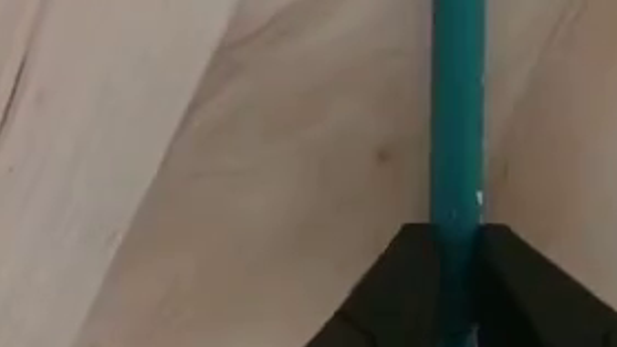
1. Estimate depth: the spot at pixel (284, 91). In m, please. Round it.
0.11m
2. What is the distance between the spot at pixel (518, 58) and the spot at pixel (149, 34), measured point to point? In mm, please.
55mm
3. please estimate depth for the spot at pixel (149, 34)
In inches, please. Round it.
4in
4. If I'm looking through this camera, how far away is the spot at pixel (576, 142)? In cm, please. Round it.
10cm
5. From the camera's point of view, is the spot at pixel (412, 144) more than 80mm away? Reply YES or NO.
YES
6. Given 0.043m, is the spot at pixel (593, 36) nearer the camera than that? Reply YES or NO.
NO
